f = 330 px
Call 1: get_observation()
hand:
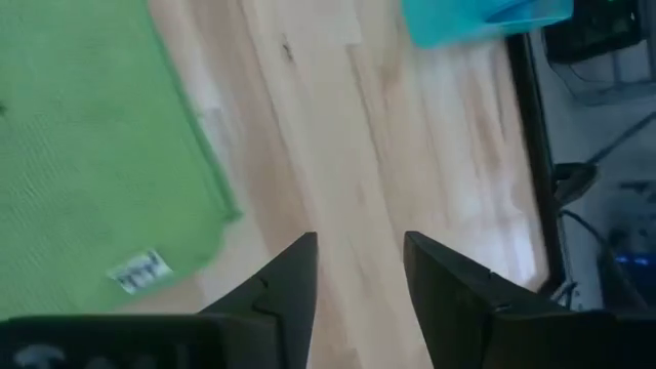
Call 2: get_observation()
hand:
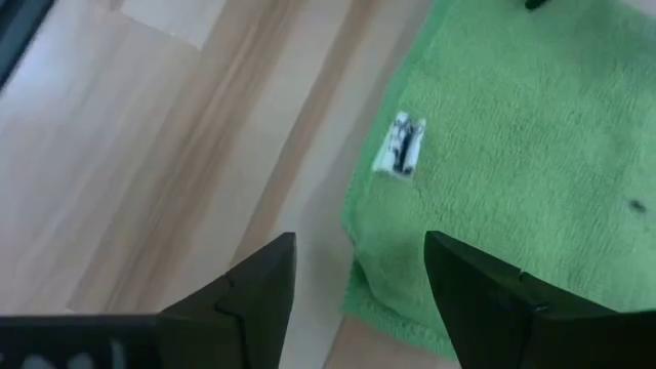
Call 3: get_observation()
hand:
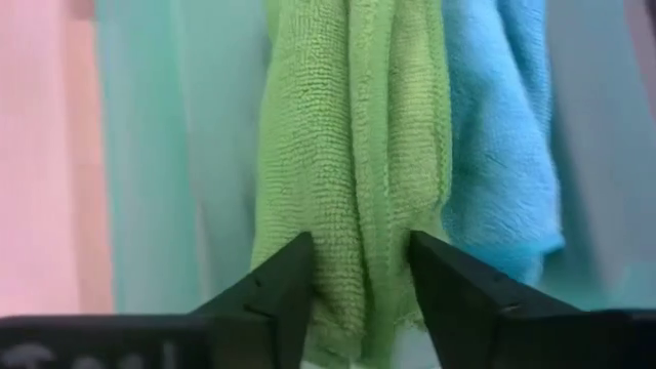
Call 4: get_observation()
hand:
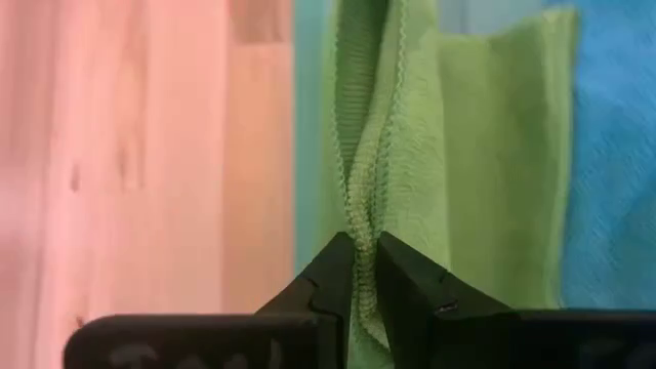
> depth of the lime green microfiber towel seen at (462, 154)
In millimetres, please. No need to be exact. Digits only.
144
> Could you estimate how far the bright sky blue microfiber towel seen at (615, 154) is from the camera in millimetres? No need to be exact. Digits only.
129
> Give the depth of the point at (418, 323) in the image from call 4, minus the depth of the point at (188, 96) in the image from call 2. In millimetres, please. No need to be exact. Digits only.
-54
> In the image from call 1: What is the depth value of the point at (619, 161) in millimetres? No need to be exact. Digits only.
2576
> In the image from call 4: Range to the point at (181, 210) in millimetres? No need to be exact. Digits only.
175
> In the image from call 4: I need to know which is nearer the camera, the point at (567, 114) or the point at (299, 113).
point at (567, 114)
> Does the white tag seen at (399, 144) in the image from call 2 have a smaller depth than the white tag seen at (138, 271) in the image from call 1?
Yes
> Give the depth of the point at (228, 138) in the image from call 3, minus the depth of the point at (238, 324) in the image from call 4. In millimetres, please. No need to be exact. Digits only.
132
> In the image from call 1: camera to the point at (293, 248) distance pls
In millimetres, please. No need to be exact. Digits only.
90
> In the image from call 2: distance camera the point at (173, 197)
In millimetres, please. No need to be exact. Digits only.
115
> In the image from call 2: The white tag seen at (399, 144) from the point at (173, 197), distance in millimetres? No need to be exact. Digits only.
82
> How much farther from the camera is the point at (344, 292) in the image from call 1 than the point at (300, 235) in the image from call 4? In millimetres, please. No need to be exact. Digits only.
76
